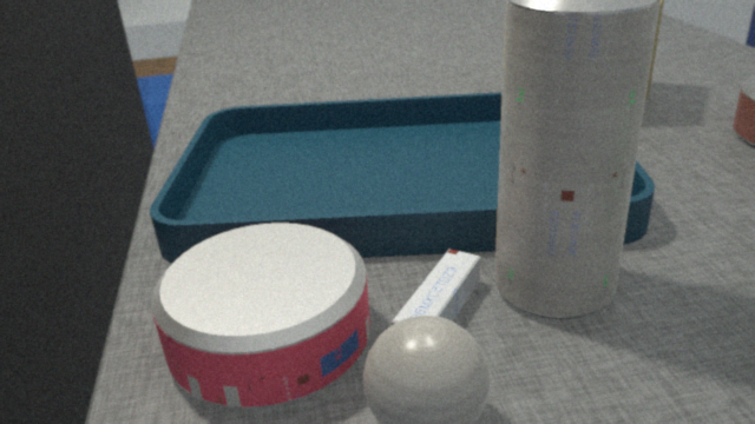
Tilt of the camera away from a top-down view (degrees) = 60
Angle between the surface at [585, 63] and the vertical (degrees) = 0
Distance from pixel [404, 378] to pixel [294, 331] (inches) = 1.8
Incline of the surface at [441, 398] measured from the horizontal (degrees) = 64
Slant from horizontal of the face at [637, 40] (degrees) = 90
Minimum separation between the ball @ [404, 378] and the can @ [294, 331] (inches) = 0.6
